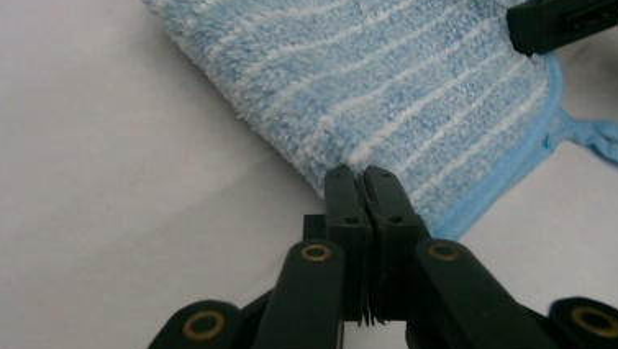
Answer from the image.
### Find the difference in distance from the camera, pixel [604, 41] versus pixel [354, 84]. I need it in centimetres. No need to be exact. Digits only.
9

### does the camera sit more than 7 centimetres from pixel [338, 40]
Yes.

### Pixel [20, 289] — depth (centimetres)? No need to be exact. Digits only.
10

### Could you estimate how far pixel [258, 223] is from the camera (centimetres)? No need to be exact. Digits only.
12

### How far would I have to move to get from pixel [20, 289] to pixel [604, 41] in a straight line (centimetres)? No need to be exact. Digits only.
31

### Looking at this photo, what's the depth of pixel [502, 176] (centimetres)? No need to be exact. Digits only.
14

